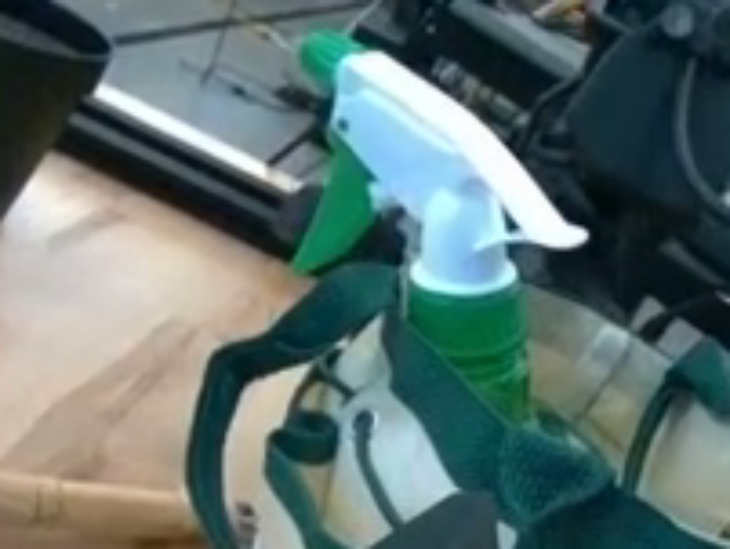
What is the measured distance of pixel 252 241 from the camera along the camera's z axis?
2.296 feet

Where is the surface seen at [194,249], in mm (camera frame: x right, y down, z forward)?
(-83, -13, 653)

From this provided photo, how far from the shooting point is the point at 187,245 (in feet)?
2.144

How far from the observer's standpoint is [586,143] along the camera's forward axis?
0.433m

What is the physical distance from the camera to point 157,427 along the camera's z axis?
1.596ft

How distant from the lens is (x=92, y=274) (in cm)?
58.2

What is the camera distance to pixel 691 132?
1.389ft

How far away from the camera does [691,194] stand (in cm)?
42.1

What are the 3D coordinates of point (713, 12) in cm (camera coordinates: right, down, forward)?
(12.5, -9.5, 41.2)

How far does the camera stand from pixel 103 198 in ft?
2.174

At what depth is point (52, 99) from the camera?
0.567 metres
